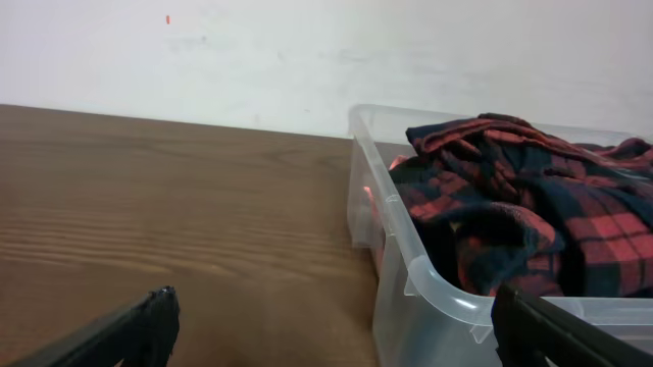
nearest pick (pixel (x=204, y=215), pixel (x=516, y=214)): pixel (x=516, y=214)
camera range to pixel (x=270, y=293): 0.30 m
pixel (x=94, y=116) depth: 0.56 m
pixel (x=67, y=320) distance from viewpoint: 0.25 m
